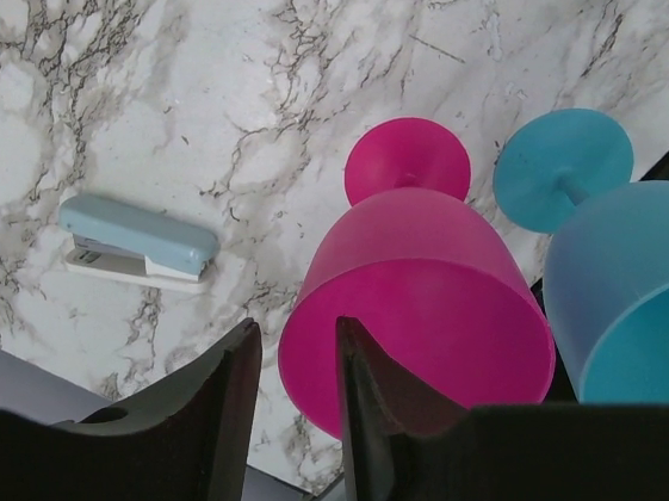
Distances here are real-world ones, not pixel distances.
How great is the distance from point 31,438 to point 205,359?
0.232 feet

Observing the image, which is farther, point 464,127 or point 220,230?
point 220,230

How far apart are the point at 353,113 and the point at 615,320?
0.186 m

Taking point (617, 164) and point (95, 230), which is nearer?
point (617, 164)

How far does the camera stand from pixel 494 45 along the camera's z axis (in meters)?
0.246

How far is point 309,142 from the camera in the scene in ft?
0.926

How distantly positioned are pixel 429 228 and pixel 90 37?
24.1 cm

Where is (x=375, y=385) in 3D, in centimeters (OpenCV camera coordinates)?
(0.8, 2.6, 8.8)

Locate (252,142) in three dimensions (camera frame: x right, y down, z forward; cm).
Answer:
(-5.0, -6.6, 28.6)

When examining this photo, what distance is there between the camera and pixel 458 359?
17.8cm

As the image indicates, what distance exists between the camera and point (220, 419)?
3.21 inches

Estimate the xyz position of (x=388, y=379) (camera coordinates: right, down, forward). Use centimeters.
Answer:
(1.1, 2.6, 9.2)

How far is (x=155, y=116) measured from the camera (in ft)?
0.935

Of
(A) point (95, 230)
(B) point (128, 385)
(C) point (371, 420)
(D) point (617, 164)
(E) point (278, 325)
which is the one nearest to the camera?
(C) point (371, 420)

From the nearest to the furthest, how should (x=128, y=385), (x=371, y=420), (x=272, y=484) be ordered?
(x=371, y=420), (x=128, y=385), (x=272, y=484)

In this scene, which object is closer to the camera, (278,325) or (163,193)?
(163,193)

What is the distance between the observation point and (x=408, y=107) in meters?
0.266

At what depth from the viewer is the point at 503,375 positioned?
161 millimetres

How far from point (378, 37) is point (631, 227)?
6.45 inches

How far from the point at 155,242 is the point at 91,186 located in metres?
0.065

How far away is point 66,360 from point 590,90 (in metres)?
0.443

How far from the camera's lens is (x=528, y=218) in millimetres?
287

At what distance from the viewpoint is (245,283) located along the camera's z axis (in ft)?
1.111
